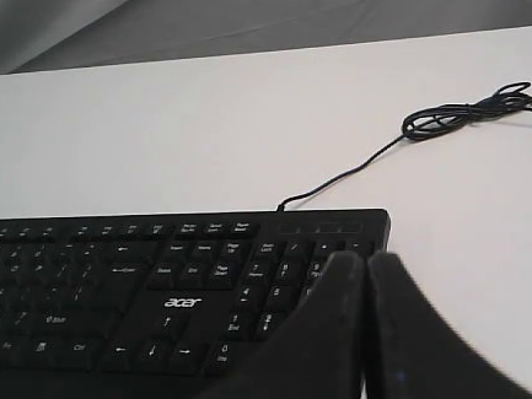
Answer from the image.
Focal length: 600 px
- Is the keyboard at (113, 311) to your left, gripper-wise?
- yes
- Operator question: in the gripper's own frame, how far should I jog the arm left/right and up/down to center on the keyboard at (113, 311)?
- 143 mm to the left, 138 mm down
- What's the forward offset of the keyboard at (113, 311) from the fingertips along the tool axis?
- approximately 209 mm
